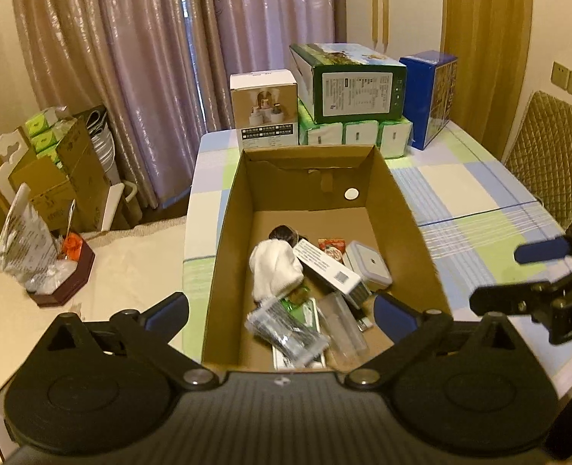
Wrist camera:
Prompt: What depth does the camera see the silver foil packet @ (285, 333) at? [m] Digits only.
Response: 0.292

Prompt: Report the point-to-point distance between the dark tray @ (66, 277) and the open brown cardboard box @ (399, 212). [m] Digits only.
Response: 0.918

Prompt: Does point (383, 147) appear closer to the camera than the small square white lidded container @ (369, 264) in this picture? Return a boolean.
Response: false

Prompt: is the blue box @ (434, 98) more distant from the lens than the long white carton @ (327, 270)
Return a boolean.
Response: true

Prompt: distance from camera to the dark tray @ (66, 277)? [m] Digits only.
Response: 0.689

